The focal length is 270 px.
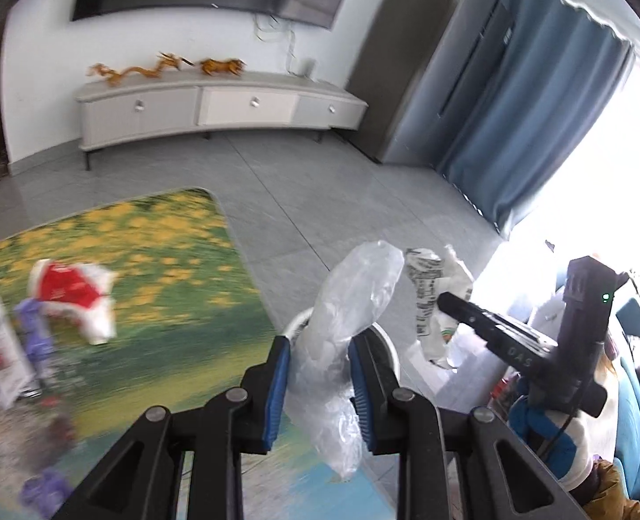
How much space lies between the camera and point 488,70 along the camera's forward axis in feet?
4.90

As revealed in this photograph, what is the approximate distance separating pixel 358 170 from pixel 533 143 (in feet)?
4.81

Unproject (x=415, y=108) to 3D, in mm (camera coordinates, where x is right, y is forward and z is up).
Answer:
(640, 1560, 1032)

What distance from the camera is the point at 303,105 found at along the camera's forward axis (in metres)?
1.50

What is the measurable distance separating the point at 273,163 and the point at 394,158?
965 millimetres

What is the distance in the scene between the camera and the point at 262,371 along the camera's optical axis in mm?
89

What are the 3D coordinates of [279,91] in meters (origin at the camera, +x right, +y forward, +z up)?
(-0.230, 1.335, 0.969)

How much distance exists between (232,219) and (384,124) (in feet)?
4.30

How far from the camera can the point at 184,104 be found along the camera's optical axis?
3.523ft

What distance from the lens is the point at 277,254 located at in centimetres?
99.4

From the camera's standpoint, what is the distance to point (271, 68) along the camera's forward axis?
1.44 metres

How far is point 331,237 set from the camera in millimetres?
1159

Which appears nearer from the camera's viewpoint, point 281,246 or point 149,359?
point 149,359

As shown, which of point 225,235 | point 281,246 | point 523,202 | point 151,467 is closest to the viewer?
point 151,467

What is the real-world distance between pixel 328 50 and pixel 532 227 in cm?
215.7

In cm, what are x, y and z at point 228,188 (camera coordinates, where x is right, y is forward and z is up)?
(-41.6, 116.9, 33.0)

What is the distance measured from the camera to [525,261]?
1.84m

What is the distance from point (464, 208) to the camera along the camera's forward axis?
201.5 cm

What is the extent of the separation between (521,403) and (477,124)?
240.5 centimetres

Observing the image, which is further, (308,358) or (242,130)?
(242,130)

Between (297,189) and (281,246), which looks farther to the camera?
(297,189)

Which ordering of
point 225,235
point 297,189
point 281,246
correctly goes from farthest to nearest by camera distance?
1. point 297,189
2. point 281,246
3. point 225,235

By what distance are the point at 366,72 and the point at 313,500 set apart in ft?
7.35
